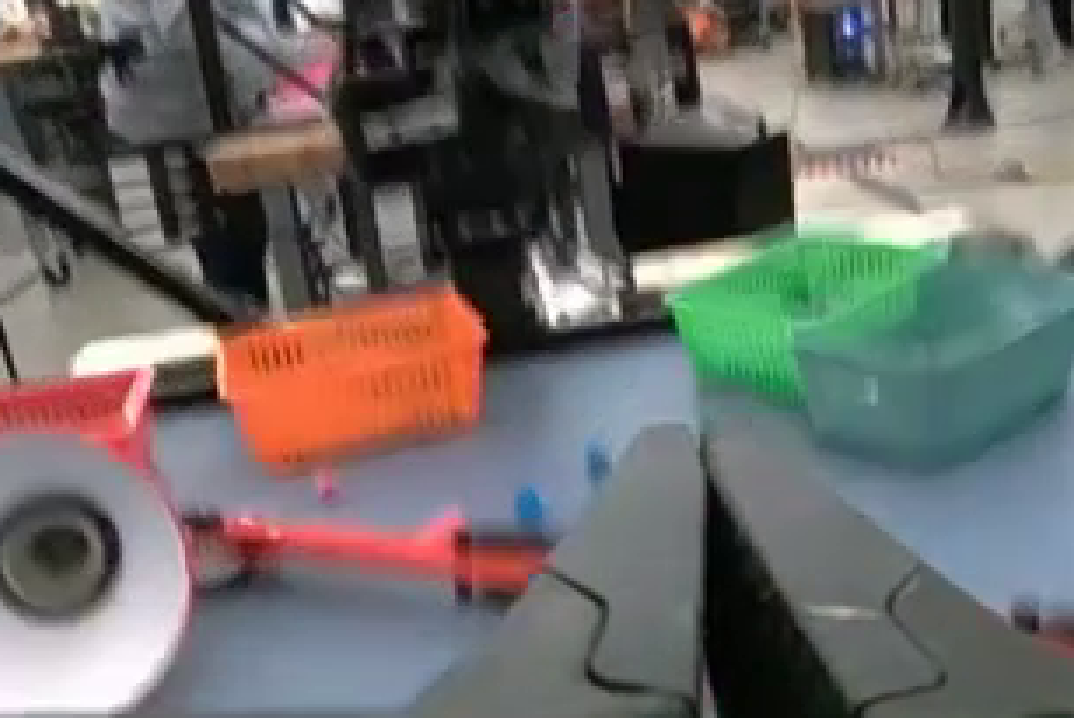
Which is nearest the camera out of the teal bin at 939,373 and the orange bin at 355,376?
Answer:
The teal bin
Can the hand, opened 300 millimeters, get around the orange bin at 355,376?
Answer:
Yes
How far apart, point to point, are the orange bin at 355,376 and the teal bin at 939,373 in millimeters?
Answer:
313 millimeters
